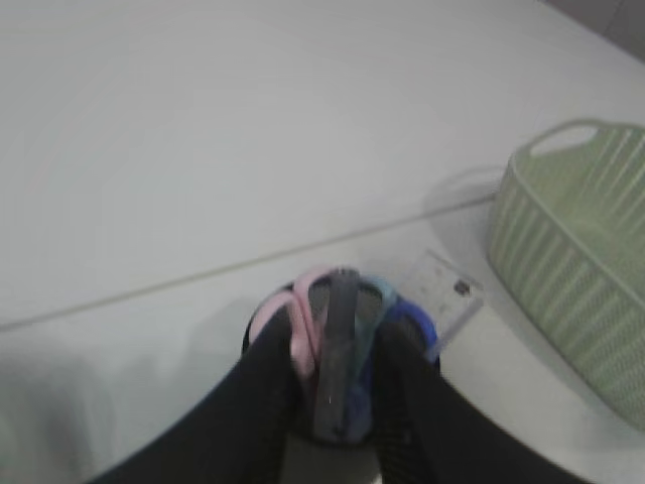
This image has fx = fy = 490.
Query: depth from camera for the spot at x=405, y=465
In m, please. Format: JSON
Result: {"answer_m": 0.083}
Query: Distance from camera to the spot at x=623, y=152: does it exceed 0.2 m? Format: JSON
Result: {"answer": true}
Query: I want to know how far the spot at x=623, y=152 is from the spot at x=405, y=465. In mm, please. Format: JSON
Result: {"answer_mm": 388}
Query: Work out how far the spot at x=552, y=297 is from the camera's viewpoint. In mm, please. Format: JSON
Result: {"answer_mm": 313}
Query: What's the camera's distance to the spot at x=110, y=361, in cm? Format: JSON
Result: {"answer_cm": 30.0}
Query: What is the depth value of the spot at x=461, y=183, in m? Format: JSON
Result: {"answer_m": 0.456}
